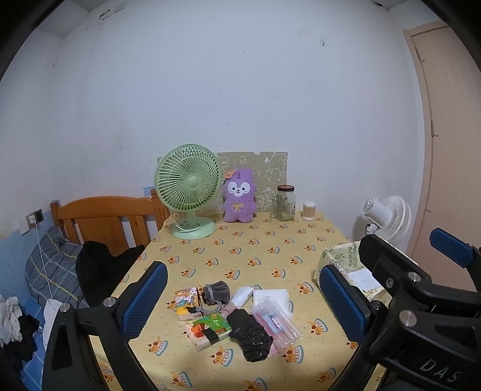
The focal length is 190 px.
**Question:** Imagine someone sliding the white floor fan at column 387, row 215 over to the purple plush. Right or left, in the image?
**Answer:** left

**Question:** Is the purple plush skinnier than 2 inches? (yes/no)
**Answer:** no

**Question:** Horizontally, relative to the grey pouch, is the white floor fan at column 387, row 215 left or right in the picture?
**Answer:** right

**Question:** Pretend the robot grabs the grey pouch and brings it to the cotton swab tub at column 308, row 207. Does the gripper carry it left or right in the frame?
**Answer:** right

**Question:** The green fan at column 188, row 189 doesn't move. Which way, right or left, does the white floor fan at column 387, row 215 need to travel in the image to reach it?
**Answer:** left

**Question:** Does moving the grey pouch to where the green fan at column 188, row 189 is mean moving it farther from the camera or closer to the camera?
**Answer:** farther

**Question:** On the screen, to get to the grey pouch, which vertical direction does the green fan at column 188, row 189 need to take?
**Answer:** down

